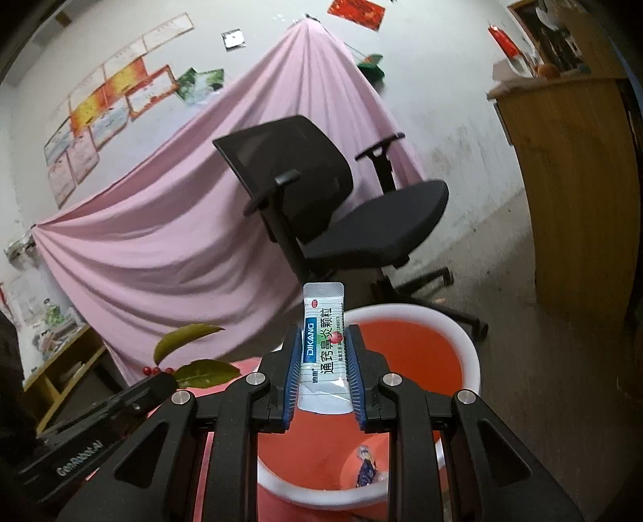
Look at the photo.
**Question:** Quick one: depth of the point at (230, 306)? Roughly is fine. Tell me briefly.
**Answer:** Somewhere near 40 inches.

**Question:** Quick one: depth of the point at (492, 361)? Roughly is fine. Tell me briefly.
**Answer:** Somewhere near 23 inches.

**Question:** Quick one: depth of the point at (437, 282)? Roughly is fine. Tell me briefly.
**Answer:** Somewhere near 43 inches.

**Question:** Quick one: depth of the point at (402, 107)? Roughly is fine. Tell me briefly.
**Answer:** Somewhere near 41 inches.

**Question:** Quick one: depth of the point at (306, 195)? Roughly is fine. Tell me briefly.
**Answer:** Somewhere near 35 inches.

**Question:** Quick one: depth of the point at (268, 192)? Roughly is fine. Tell me briefly.
**Answer:** Somewhere near 20 inches.

